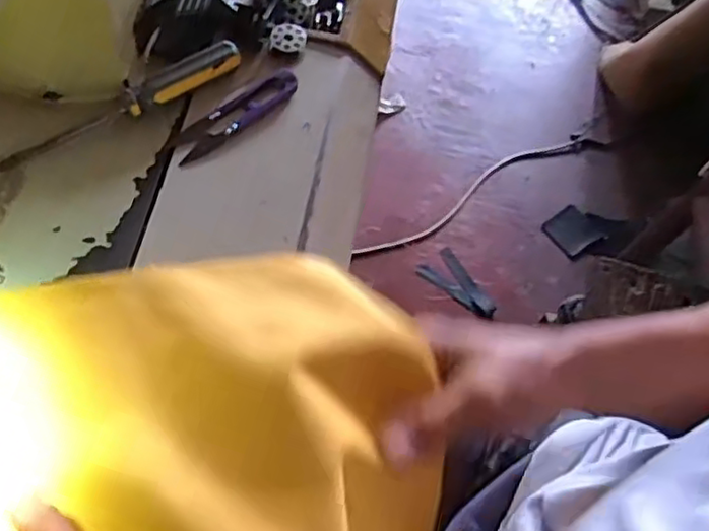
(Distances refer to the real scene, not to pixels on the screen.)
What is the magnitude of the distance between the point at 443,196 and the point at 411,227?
10.8 centimetres

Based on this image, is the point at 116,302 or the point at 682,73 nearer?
the point at 116,302

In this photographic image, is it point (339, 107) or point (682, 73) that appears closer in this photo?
point (339, 107)

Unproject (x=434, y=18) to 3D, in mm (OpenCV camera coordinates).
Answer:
(188, -600, 1676)

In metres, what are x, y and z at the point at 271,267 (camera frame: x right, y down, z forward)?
(-0.049, 0.001, 0.392)

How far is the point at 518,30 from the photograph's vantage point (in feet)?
5.654

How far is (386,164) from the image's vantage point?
4.596 ft

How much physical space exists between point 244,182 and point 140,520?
208 mm

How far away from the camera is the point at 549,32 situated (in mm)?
1740

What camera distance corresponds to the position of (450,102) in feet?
5.132

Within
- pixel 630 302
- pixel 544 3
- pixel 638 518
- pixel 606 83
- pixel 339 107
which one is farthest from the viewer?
pixel 544 3

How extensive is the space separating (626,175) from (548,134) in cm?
18.8

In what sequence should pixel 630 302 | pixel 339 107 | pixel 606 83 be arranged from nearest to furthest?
1. pixel 339 107
2. pixel 630 302
3. pixel 606 83

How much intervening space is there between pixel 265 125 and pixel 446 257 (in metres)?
0.924

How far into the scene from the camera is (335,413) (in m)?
0.345

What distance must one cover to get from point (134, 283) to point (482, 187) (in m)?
1.166

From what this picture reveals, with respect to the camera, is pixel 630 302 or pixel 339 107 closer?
pixel 339 107

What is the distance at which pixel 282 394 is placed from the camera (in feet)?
1.103

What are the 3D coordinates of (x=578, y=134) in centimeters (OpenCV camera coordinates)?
(48.9, -29.0, 156.6)

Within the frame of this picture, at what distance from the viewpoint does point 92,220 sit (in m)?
0.390

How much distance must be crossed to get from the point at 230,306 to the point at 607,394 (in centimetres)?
22.6

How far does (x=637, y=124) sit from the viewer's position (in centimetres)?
155.1

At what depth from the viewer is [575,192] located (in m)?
1.497
